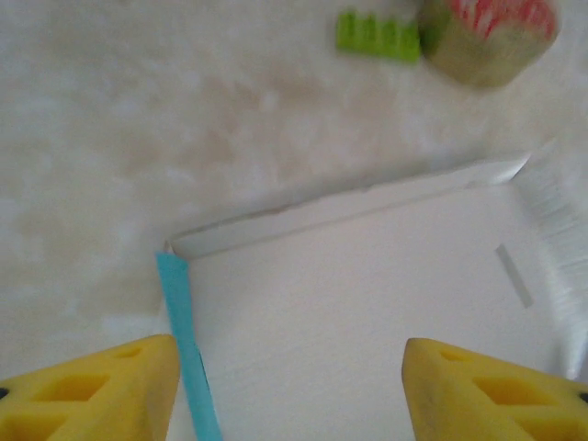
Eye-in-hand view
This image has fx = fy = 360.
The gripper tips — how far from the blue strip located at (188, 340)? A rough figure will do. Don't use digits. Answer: Ten centimetres.
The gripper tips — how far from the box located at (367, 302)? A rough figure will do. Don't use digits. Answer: Twelve centimetres.
